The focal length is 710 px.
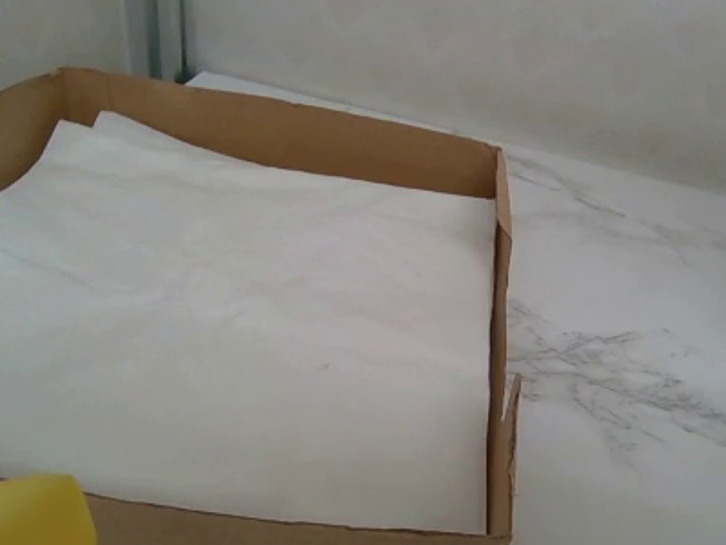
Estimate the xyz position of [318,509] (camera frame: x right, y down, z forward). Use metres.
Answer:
(-0.012, 0.064, 0.192)

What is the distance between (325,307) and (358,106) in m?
0.286

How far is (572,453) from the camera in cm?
25.2

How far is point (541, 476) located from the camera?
0.242 meters

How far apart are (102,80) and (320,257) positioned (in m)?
0.137

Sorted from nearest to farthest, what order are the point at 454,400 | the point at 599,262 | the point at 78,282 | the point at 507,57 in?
the point at 454,400 < the point at 78,282 < the point at 599,262 < the point at 507,57

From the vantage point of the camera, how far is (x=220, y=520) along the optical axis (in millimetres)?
159

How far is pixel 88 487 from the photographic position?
19.4cm

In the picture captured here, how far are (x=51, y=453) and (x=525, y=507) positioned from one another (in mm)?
145

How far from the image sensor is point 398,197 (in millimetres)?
323

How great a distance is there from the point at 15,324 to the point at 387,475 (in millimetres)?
132

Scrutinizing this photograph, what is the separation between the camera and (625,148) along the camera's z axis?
1.552ft

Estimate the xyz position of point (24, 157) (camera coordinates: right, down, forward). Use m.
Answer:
(-0.144, -0.049, 0.321)

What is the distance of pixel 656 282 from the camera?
347 mm

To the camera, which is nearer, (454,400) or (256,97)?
(454,400)

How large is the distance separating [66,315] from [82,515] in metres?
0.166

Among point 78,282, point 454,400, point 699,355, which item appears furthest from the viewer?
point 699,355

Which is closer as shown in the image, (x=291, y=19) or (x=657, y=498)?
(x=657, y=498)

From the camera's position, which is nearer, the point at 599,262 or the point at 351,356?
the point at 351,356

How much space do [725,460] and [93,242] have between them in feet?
0.834

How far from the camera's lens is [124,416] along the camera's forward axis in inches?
8.47

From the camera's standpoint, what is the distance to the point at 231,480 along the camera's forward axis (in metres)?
0.198

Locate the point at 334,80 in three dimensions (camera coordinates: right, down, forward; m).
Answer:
(-0.019, -0.136, 0.514)
